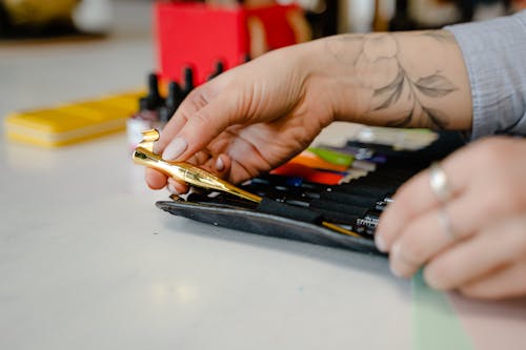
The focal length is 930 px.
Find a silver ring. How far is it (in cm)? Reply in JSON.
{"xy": [439, 183], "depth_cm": 47.9}
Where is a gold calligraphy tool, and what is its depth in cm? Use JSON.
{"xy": [198, 176], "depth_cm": 59.9}
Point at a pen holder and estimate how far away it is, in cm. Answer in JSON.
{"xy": [310, 196], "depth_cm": 60.6}
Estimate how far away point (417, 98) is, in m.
0.649
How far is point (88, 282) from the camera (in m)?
0.537
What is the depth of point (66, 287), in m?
0.532
